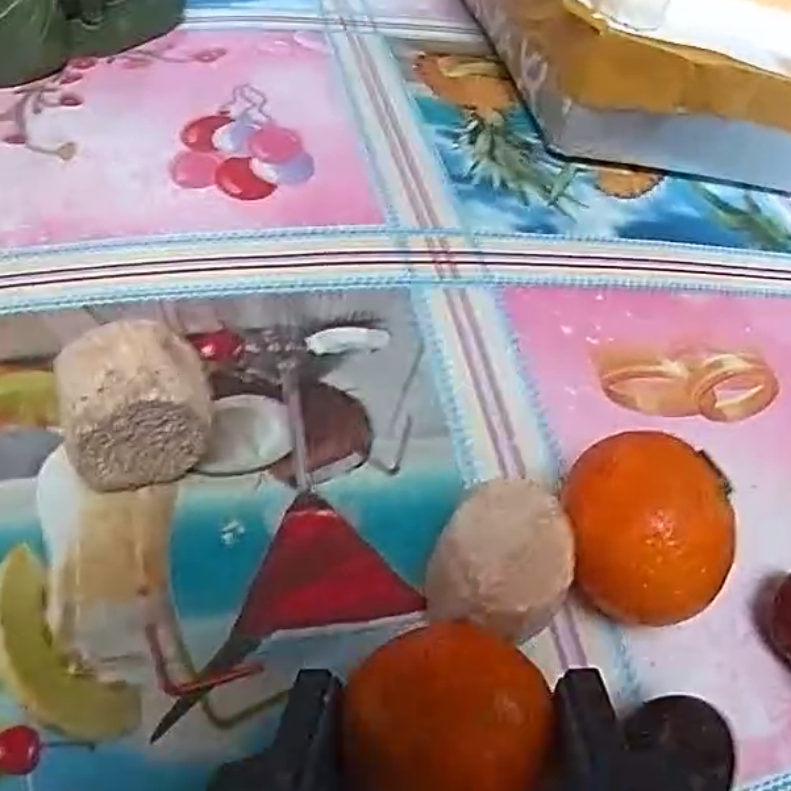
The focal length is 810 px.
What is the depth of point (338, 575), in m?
0.144
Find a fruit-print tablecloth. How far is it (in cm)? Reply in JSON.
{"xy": [138, 175], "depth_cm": 19.6}
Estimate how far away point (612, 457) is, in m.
0.139
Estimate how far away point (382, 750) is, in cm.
10.8
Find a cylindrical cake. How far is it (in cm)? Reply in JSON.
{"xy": [132, 406], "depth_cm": 12.6}
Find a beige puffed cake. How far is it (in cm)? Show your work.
Location: (500, 560)
Edges: (440, 537), (574, 571)
Span in pixels = √((574 - 440)² + (571 - 537)²) = 138 px
Real span ≈ 2.3 cm
Distance = focal length · real span / span in pixels = 810 · 2.3 / 138 = 13.5 cm
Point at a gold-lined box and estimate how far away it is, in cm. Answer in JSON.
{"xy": [783, 123], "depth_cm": 23.2}
